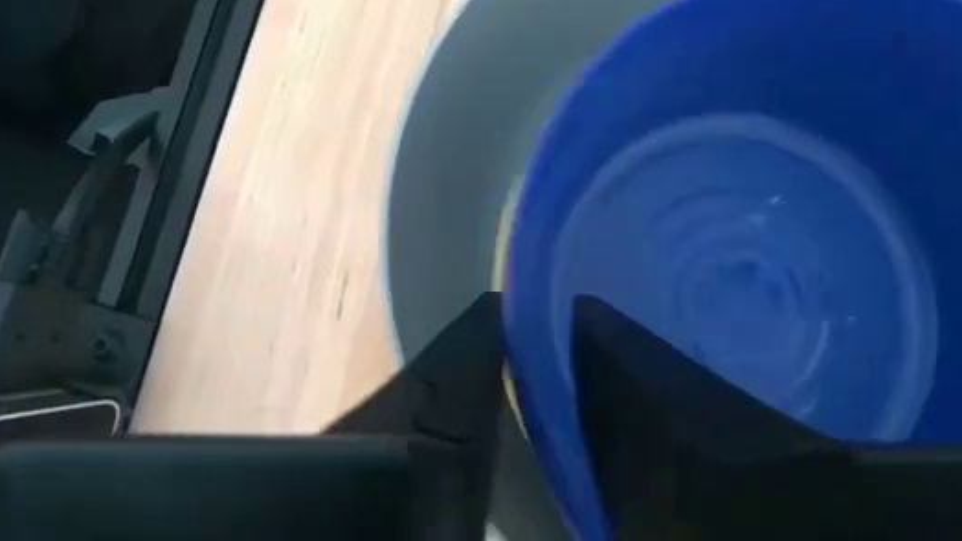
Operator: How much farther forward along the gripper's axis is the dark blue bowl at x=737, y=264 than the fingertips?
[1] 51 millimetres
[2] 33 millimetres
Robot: [2]
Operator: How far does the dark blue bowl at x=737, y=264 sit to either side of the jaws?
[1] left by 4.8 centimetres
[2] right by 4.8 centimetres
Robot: [2]
